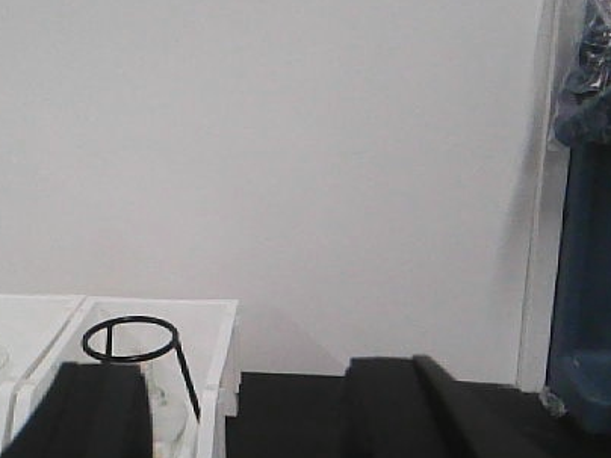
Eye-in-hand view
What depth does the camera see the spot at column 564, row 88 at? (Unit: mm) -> 653
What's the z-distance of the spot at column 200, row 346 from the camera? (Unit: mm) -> 731
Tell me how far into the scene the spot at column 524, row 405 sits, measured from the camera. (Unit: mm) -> 773
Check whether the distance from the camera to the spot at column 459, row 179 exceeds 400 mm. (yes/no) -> Yes
